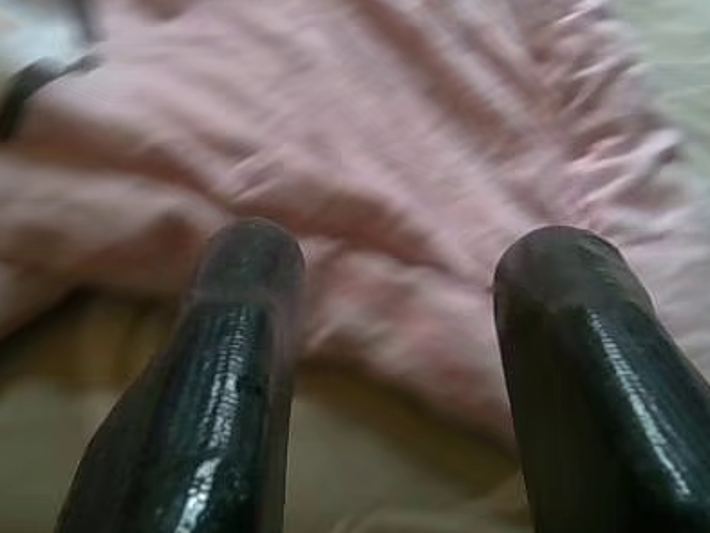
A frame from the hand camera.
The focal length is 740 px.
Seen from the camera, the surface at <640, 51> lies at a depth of 0.289 m.
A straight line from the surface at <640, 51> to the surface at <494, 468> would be 0.186 m long.
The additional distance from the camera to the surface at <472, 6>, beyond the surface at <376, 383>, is 0.062 m.
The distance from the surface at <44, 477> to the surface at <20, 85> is 0.115 m.
